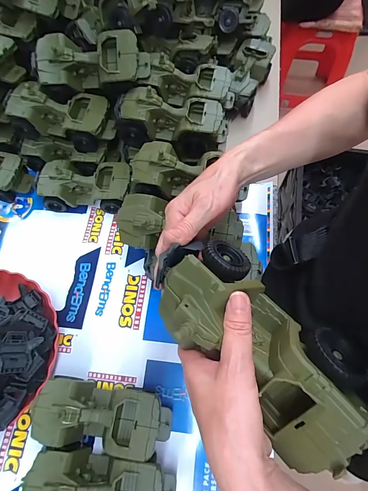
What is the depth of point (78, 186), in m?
0.521
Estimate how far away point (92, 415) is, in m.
0.373
